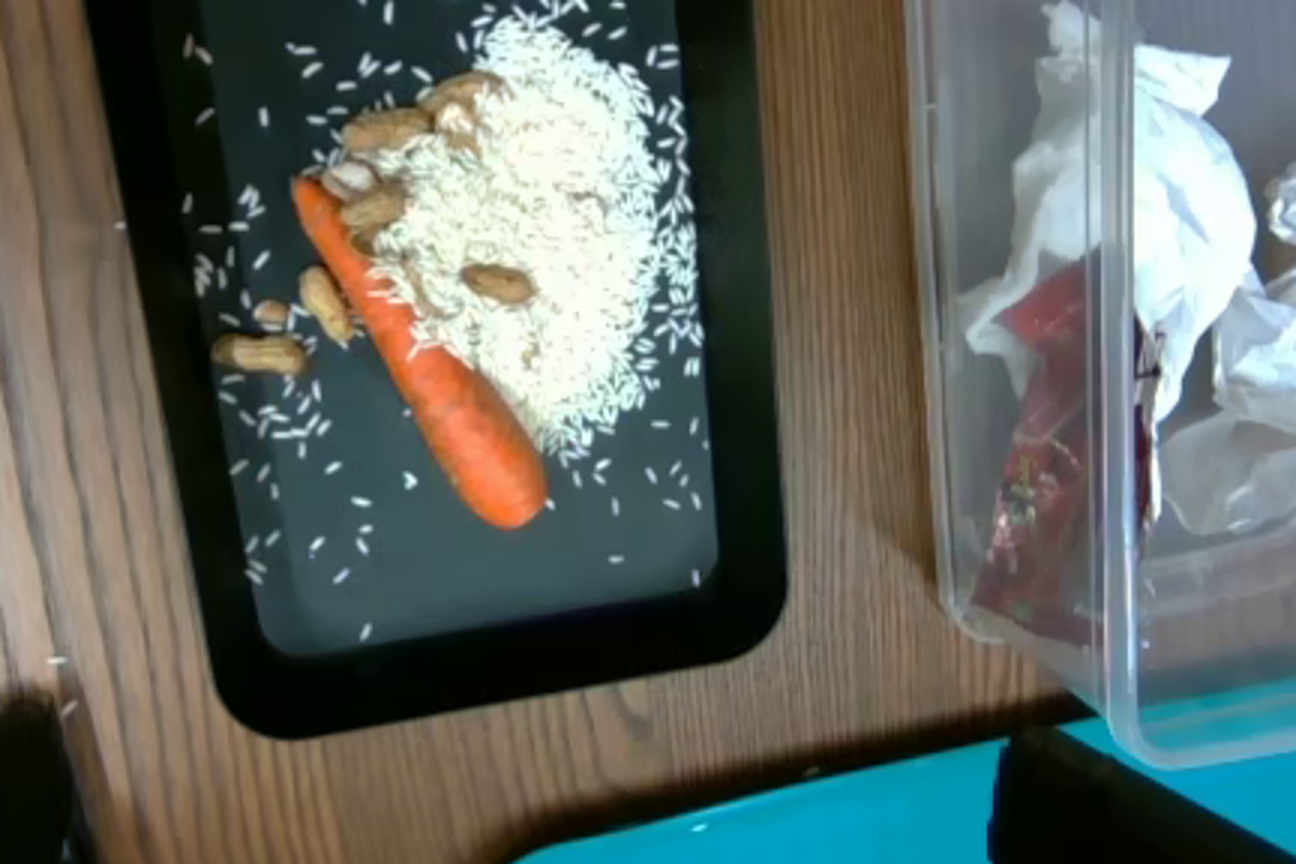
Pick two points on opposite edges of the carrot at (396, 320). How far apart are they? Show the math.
Actual size ~ 12.9 cm
Edge pixels: (301, 177), (529, 519)
Size in pixels = sqrt((529 - 301)**2 + (519 - 177)**2) = 411 px
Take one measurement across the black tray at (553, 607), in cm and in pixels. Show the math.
Actual size ~ 20.5 cm
Edge pixels: (146, 309), (765, 262)
Size in pixels = sqrt((765 - 146)**2 + (309 - 262)**2) = 621 px
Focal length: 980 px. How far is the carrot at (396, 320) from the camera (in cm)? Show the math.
Distance = focal length * actual size / size in pixels = 980 * 12.9 / 411 = 30.8 cm
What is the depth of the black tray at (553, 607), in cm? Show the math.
Distance = focal length * actual size / size in pixels = 980 * 20.5 / 621 = 32.4 cm
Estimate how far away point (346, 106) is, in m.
0.303
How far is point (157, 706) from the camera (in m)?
0.332
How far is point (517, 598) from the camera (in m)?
0.348
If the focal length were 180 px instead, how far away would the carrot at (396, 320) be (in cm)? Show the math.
Distance = focal length * actual size / size in pixels = 180 * 12.9 / 411 = 5.6 cm
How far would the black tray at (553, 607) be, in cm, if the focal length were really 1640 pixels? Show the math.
Distance = focal length * actual size / size in pixels = 1640 * 20.5 / 621 = 54.1 cm
